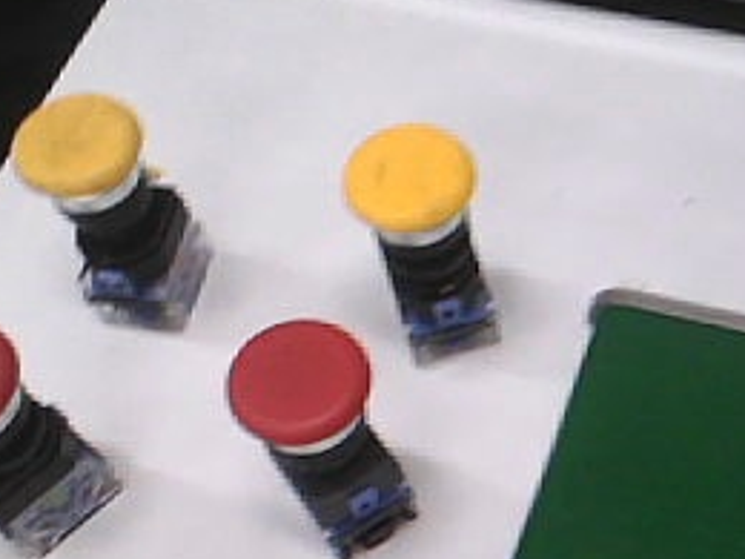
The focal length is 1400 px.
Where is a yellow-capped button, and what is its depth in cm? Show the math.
Location: (414, 170)
Edges: (345, 179), (474, 179)
Size in pixels = 474 − 345 = 129 px
Actual size ≈ 3.6 cm
Depth = focal length × actual size / size in pixels = 1400 × 3.6 / 129 = 39.1 cm
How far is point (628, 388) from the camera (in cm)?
36.0
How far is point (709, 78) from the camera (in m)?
0.498
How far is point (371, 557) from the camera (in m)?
0.417
